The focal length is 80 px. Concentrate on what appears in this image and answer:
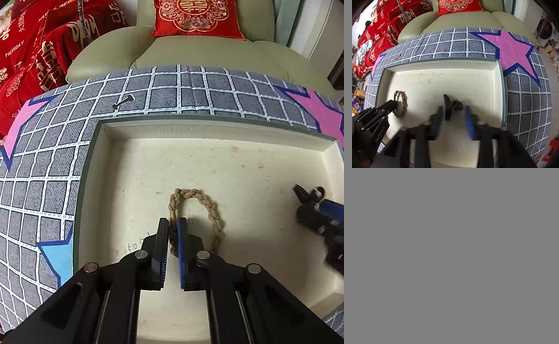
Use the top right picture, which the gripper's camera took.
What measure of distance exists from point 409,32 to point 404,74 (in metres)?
0.446

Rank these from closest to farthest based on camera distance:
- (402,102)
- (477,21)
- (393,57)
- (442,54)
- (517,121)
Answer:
(517,121), (402,102), (442,54), (393,57), (477,21)

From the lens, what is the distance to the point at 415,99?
0.496ft

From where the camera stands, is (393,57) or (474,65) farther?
(393,57)

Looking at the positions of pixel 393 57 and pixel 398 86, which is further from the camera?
pixel 393 57

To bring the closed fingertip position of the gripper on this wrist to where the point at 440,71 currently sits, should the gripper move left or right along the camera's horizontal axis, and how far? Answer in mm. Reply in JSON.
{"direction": "left", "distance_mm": 28}

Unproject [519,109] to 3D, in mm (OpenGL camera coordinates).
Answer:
(130, -42, -112)

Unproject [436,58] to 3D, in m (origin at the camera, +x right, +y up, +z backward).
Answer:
(-0.031, 0.054, -0.136)

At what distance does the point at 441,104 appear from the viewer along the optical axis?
0.140 meters

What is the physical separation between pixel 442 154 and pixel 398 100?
0.156 metres

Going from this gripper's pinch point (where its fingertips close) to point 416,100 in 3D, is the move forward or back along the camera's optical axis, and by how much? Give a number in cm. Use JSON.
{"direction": "forward", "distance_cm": 2.1}

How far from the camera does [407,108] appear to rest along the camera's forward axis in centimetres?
14.9

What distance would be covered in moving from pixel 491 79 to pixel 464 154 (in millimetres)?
149

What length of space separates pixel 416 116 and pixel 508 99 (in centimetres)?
18.0

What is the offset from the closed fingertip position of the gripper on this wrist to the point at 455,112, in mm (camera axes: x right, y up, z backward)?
(1, -6, -2)

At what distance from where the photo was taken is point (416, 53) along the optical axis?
0.195m

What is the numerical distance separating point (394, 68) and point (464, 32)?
0.729 ft

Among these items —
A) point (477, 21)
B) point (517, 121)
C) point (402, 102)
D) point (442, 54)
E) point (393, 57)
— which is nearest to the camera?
point (517, 121)

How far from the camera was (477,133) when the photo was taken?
0.063m

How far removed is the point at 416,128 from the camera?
2.62 inches

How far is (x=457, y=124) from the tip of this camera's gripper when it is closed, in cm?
2.6

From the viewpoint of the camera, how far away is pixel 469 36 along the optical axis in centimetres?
17.8

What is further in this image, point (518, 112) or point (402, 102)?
point (402, 102)

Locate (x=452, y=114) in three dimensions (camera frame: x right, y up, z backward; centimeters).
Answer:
(-0.2, -4.5, -13.1)

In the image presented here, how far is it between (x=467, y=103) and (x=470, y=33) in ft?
0.619

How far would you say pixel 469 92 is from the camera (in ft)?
0.451

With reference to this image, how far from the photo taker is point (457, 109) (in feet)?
0.421
